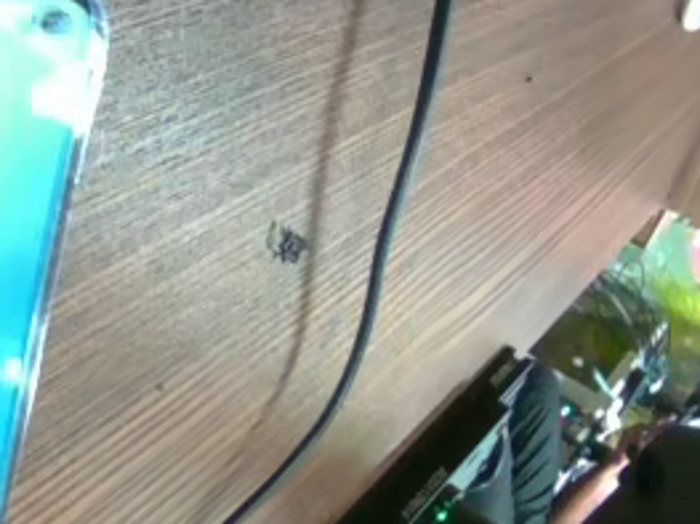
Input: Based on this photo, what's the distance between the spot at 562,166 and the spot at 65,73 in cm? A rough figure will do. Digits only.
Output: 34
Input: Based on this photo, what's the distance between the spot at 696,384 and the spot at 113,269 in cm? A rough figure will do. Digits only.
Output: 232
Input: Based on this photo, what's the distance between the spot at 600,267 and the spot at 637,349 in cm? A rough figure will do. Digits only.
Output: 151
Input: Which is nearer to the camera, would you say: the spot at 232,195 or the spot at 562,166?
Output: spot at 232,195
